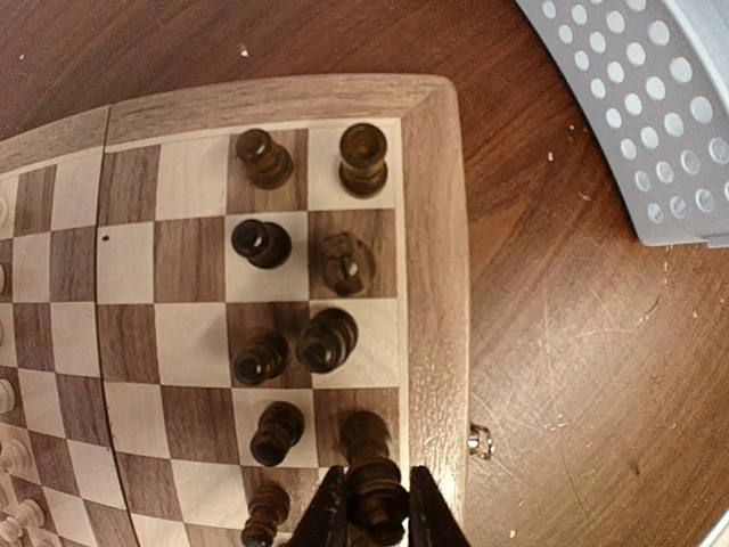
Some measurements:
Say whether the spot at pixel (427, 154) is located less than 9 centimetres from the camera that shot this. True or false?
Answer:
False.
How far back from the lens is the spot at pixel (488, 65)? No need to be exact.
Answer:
16 centimetres.
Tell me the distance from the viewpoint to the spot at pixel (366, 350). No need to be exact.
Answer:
13 centimetres.
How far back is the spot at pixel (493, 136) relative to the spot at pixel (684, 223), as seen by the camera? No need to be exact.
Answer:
4 centimetres.
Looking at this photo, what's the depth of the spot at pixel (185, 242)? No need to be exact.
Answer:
13 centimetres.
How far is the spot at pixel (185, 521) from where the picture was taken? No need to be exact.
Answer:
13 centimetres.
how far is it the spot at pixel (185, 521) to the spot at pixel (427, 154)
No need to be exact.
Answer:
17 centimetres.
